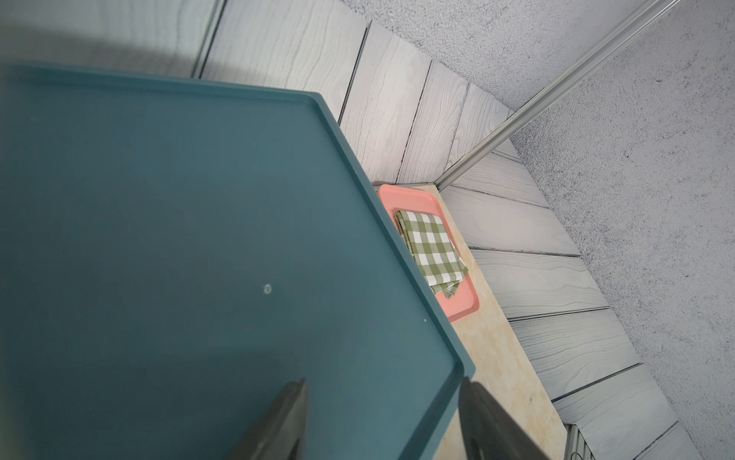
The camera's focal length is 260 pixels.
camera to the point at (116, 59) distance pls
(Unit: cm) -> 19 cm
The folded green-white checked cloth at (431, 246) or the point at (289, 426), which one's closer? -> the point at (289, 426)
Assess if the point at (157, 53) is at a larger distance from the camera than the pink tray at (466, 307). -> no
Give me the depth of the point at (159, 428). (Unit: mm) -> 80 mm
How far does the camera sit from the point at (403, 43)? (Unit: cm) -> 32 cm
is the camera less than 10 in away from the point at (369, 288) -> yes
